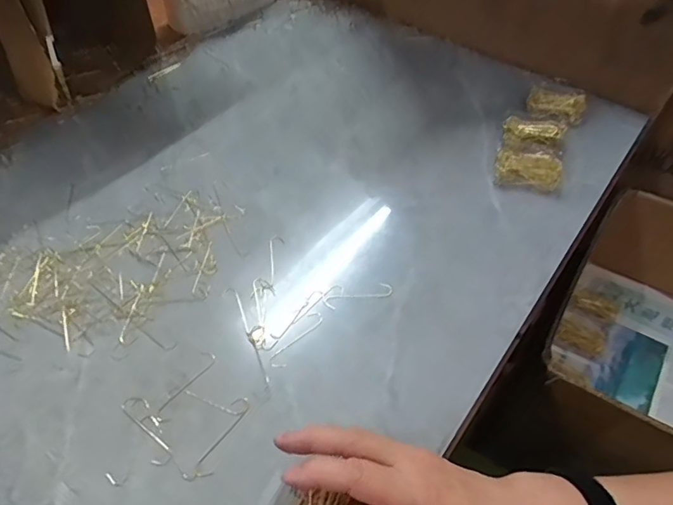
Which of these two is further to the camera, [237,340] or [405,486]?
[237,340]

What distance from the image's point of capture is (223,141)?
603 millimetres

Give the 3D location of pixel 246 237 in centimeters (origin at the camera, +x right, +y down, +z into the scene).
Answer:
(-9.2, -1.5, 49.7)

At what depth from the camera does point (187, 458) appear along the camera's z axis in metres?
0.360

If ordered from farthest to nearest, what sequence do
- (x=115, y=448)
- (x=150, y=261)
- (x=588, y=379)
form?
(x=588, y=379) → (x=150, y=261) → (x=115, y=448)

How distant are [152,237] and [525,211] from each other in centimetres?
39.8

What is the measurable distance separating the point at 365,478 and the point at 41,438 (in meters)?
0.254

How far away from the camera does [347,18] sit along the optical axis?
33.09 inches

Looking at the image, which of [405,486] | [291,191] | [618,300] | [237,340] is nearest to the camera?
[405,486]

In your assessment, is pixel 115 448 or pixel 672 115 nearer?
pixel 115 448

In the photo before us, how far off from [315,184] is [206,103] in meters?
0.213

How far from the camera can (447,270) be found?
1.573ft

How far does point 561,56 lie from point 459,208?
1.257 feet

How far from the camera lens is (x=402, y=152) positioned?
1.977 ft

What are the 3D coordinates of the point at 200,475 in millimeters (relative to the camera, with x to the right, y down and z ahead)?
(-99, 162, 353)

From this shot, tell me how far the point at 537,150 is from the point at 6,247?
60.0 centimetres

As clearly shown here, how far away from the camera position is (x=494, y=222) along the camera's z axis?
0.525 meters

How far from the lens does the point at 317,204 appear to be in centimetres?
54.0

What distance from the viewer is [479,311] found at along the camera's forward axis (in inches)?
17.99

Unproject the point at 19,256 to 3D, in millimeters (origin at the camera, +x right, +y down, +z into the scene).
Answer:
(-310, 4, 475)

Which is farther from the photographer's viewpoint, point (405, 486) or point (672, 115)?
point (672, 115)

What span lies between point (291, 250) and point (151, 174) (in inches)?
7.84

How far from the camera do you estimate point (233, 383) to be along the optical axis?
398mm
